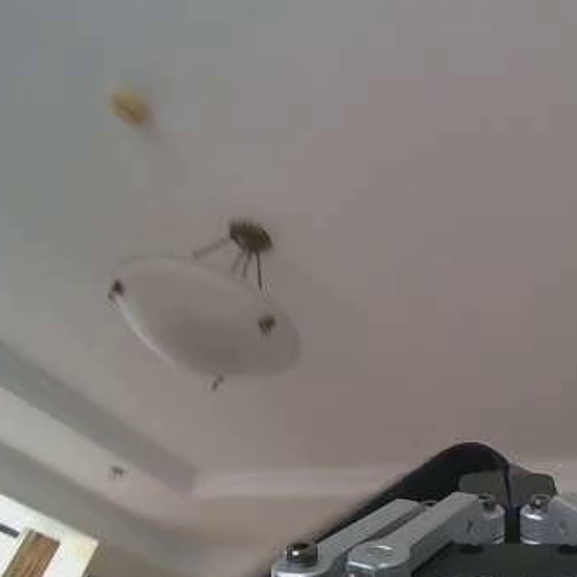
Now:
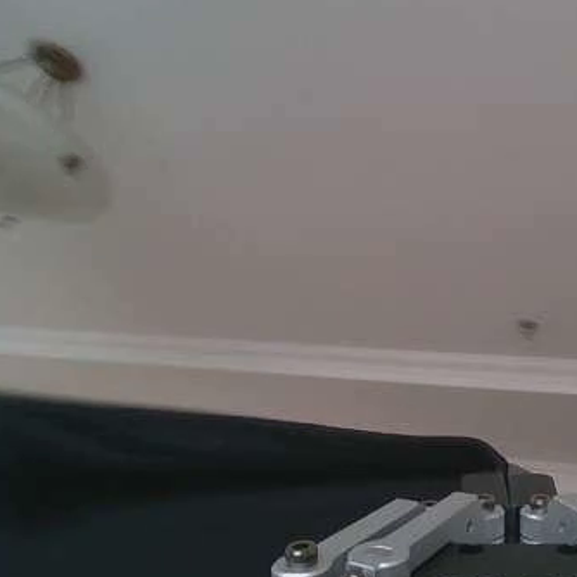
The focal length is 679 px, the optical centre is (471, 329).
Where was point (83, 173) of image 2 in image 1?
[278, 331]
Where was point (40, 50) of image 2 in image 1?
[234, 228]
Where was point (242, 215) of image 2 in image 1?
[418, 345]
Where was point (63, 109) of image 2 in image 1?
[259, 278]
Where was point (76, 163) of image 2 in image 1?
[272, 323]
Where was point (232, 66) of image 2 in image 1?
[396, 213]
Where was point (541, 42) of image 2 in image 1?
out of view
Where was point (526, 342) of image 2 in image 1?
out of view
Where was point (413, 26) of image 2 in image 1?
[560, 144]
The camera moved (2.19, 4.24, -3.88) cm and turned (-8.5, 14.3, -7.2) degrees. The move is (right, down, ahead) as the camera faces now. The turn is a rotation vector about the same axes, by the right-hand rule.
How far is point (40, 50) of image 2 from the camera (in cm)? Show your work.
In image 1: (234, 228)
Lens distortion: small
With the camera's turn undone = (234, 228) rotated by (8.5, -14.3, 7.2) degrees = (31, 54)
Disparity in x = 31 − 40 = -9 px, too small to triangulate
Depth ≈ 190.2 cm
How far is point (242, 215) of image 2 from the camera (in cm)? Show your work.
In image 1: (418, 345)
Lens distortion: small
With the camera's turn undone = (418, 345) rotated by (8.5, -14.3, 7.2) degrees = (244, 223)
Disparity in y = 223 − 215 = 8 px, too small to triangulate
Depth ≈ 244.2 cm
